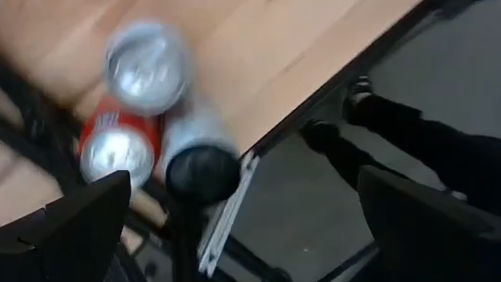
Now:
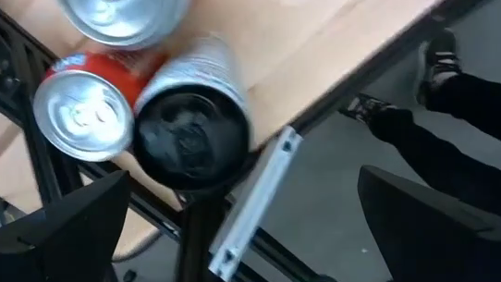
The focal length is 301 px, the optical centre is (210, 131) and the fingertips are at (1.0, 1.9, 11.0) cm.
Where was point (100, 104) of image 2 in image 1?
[130, 152]
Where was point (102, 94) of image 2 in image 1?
[132, 145]
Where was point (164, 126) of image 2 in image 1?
[186, 169]
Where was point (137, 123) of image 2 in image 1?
[169, 167]
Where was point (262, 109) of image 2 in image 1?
[233, 137]
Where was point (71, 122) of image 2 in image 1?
[107, 165]
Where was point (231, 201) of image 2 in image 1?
[207, 213]
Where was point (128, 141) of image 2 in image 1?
[148, 175]
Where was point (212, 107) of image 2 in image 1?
[219, 157]
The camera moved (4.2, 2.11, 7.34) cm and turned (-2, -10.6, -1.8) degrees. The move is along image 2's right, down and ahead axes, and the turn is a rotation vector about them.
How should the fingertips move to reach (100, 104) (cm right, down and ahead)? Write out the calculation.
In image 1: (130, 152)
Lens distortion: small
With the camera's turn undone = (130, 152) rotated by (2, 10.6, 1.8) degrees = (187, 139)
Parallax in x = 187 - 100 = 87 px
Pixels from centre = 187 - 210 = -23 px
Depth = (focal length * move right - pixels from centre * move ahead) / parallax = (301 * 4.2 - (-23) * 7.34) / 87 = (1264.2 - (-168.82)) / 87 = 1433.02 / 87 = 16.5 cm
Right of the camera = (x - centre x) * depth / focal length = (100 - 210) * 16.5 / 301 = -6.0 cm
Down from the camera = (y - centre y) * depth / focal length = (104 - 131) * 16.5 / 301 = -1.5 cm
From the fingertips = (right, down, depth) - fingertips = (-6.0, -1.5, 16.5) - (1.0, 1.9, 11.0) = (-7.0, -3.4, 5.5) cm
Between the fingers? no
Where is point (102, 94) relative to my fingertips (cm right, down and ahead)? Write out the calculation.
In image 1: (132, 145)
Lens distortion: small
With the camera's turn undone = (132, 145) rotated by (2, 10.6, 1.8) degrees = (189, 133)
Parallax in x = 189 - 102 = 87 px
Pixels from centre = 189 - 210 = -21 px
Depth = (focal length * move right - pixels from centre * move ahead) / parallax = (301 * 4.2 - (-21) * 7.34) / 87 = (1264.2 - (-154.14)) / 87 = 1418.34 / 87 = 16.3 cm
Right of the camera = (x - centre x) * depth / focal length = (102 - 210) * 16.3 / 301 = -5.8 cm
Down from the camera = (y - centre y) * depth / focal length = (94 - 131) * 16.3 / 301 = -2.0 cm
From the fingertips = (right, down, depth) - fingertips = (-5.8, -2.0, 16.3) - (1.0, 1.9, 11.0) = (-6.8, -3.9, 5.3) cm
Between the fingers? no
